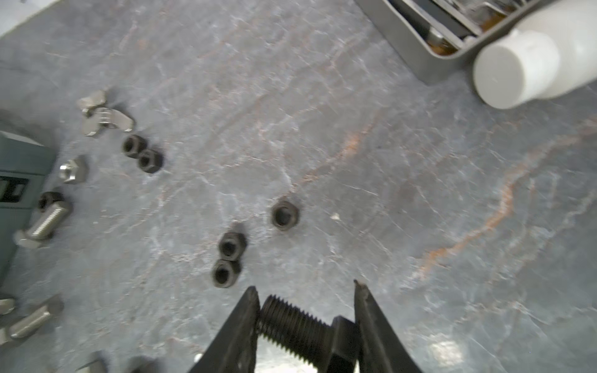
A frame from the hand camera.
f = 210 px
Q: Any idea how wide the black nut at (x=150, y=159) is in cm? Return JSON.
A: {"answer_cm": 2.5}
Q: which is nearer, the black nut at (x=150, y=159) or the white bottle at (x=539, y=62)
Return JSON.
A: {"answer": "white bottle"}
